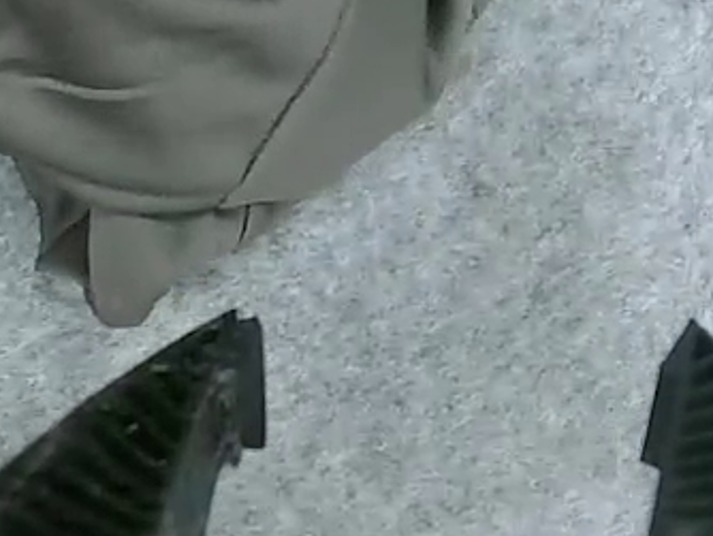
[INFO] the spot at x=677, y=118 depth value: 0.271 m
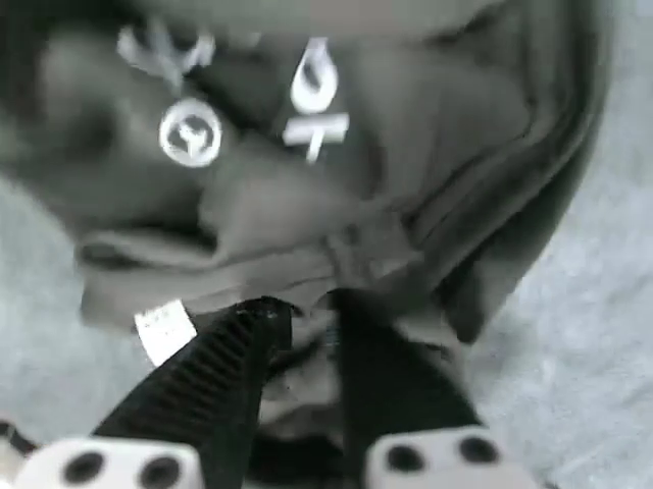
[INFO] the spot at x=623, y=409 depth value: 0.204 m
